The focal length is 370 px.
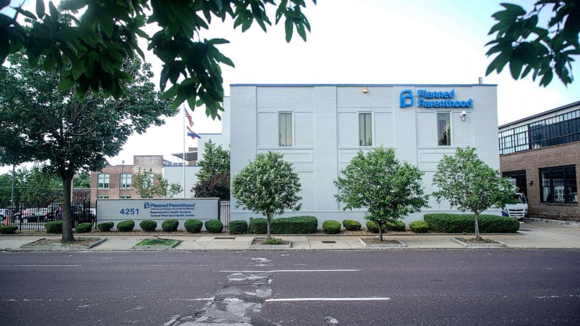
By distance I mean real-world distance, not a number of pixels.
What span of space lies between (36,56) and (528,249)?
18.3 meters

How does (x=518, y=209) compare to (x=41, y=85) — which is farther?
(x=518, y=209)

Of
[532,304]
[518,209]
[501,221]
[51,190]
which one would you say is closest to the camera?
[532,304]

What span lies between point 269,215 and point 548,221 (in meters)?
21.8

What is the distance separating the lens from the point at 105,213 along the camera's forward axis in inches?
861

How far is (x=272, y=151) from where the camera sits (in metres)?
22.5

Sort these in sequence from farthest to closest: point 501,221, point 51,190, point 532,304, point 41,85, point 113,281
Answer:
point 51,190 → point 501,221 → point 41,85 → point 113,281 → point 532,304

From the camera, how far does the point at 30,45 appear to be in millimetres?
3352

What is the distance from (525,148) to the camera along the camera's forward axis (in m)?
31.8

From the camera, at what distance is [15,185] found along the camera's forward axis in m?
49.4

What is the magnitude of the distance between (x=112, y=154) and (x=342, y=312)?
1450cm

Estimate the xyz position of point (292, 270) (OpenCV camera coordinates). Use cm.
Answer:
(8, 320, 1105)

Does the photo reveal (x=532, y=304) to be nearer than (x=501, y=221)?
Yes

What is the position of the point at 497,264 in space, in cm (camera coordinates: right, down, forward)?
(674, 330, 1212)

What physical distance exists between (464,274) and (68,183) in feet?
54.5

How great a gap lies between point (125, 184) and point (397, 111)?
51653mm

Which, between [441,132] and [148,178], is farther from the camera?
[148,178]

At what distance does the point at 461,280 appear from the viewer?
961cm

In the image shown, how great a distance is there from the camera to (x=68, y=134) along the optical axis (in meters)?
16.4

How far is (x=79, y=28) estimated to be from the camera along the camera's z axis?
3111mm

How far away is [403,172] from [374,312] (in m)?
10.6

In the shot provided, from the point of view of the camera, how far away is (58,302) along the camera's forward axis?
766 centimetres

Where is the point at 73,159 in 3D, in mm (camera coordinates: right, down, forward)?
(-9516, -141, 16375)
